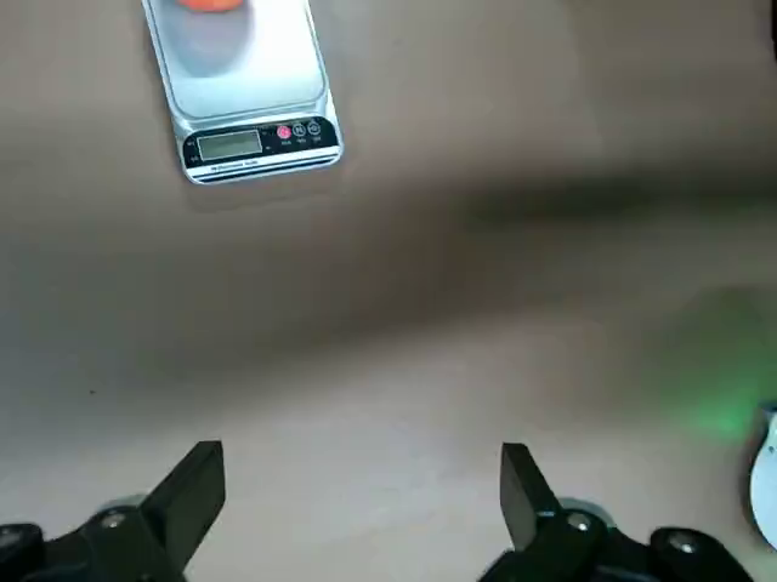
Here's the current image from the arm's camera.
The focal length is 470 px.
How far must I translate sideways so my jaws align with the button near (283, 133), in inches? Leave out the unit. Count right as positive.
-3.8
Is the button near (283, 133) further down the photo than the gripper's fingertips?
no
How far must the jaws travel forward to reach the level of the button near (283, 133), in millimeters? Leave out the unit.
306
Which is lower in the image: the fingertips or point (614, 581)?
point (614, 581)
